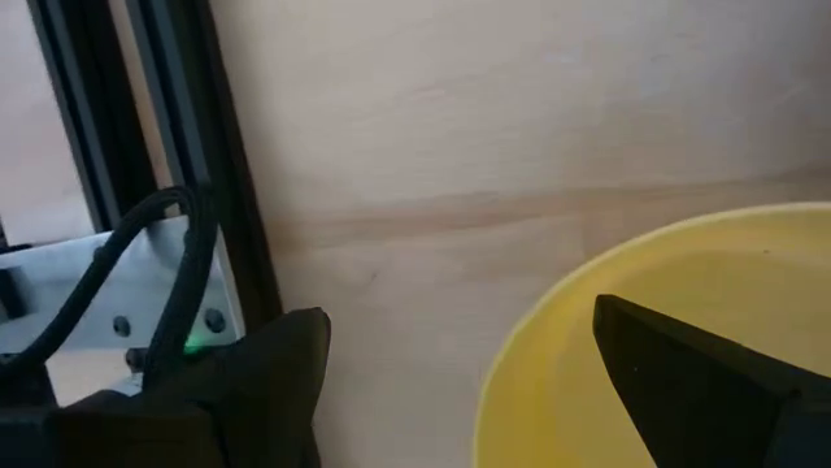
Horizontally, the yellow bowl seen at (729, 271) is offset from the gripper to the right.
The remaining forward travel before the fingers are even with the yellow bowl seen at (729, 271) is 1.1 cm.
